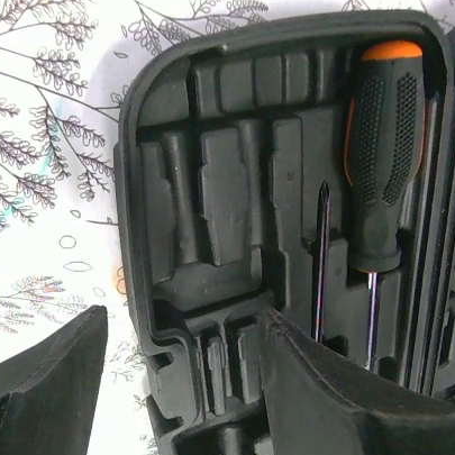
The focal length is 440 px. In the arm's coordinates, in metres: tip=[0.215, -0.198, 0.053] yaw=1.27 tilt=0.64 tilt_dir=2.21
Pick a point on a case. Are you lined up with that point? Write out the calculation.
Case: at (231, 124)
Where the gripper would land if it went straight down: (159, 293)
Offset right in the image ≈ 0.031 m
Offset up in the image ≈ 0.061 m
Image right, in the arm's axes = (cos(yaw), sin(yaw)) = (cos(1.27), sin(1.27)) = (0.296, 0.955)
Image up, in the arm's axes = (-sin(yaw), cos(yaw)) = (-0.955, 0.296)
Move = offset right × image right + offset up × image up = 0.031 × (0.296, 0.955) + 0.061 × (-0.955, 0.296) = (-0.049, 0.048) m
Target = tip + move = (0.215, -0.198) + (-0.049, 0.048) = (0.166, -0.150) m
Length of the move = √((-0.049)² + 0.048²) = 0.069 m
Lined up (within 0.02 m)? 0.069 ≥ 0.02, so no
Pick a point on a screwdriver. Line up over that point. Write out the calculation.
Screwdriver: at (387, 110)
Where the gripper would land if it went straight down: (159, 293)
Offset right in the image ≈ 0.091 m
Offset up in the image ≈ 0.066 m
Image right, in the arm's axes = (cos(yaw), sin(yaw)) = (cos(1.27), sin(1.27)) = (0.296, 0.955)
Image up, in the arm's axes = (-sin(yaw), cos(yaw)) = (-0.955, 0.296)
Move = offset right × image right + offset up × image up = 0.091 × (0.296, 0.955) + 0.066 × (-0.955, 0.296) = (-0.036, 0.106) m
Target = tip + move = (0.215, -0.198) + (-0.036, 0.106) = (0.179, -0.092) m
Length of the move = √((-0.036)² + 0.106²) = 0.112 m
Lined up already (within 0.02 m)? 0.112 ≥ 0.02, so no
